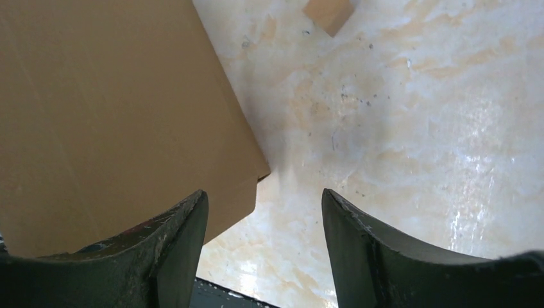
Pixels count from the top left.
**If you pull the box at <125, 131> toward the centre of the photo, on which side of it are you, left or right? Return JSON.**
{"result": "right"}

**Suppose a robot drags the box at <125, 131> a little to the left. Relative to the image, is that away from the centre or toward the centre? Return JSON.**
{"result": "away from the centre"}

